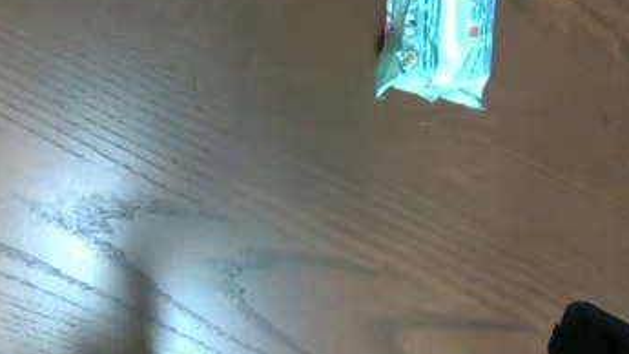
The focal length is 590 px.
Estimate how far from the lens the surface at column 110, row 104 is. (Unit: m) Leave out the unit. 0.331
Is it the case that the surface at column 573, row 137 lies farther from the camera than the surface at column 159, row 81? Yes
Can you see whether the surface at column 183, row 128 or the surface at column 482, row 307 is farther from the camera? surface at column 482, row 307
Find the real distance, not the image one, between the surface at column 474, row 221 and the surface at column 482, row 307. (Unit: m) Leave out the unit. 0.062
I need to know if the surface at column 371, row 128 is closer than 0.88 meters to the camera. Yes
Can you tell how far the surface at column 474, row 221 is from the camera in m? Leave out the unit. 0.390
